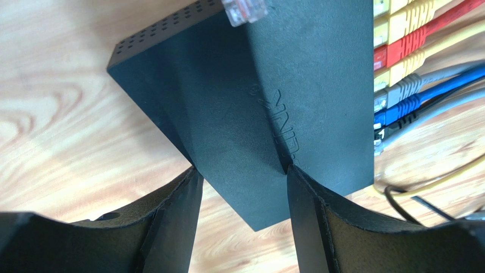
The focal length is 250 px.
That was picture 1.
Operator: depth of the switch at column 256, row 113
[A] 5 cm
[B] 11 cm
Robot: [B] 11 cm
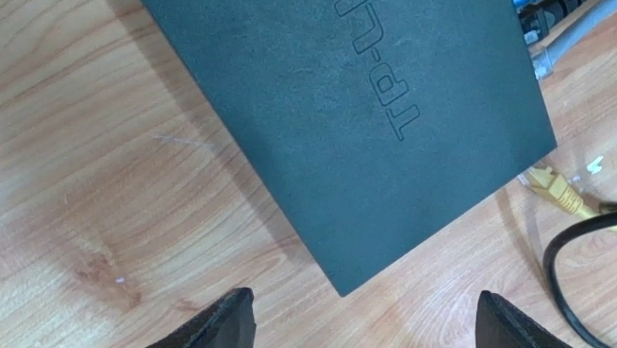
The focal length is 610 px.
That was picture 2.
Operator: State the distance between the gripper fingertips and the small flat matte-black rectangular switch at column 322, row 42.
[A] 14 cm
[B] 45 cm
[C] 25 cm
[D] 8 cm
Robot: [D] 8 cm
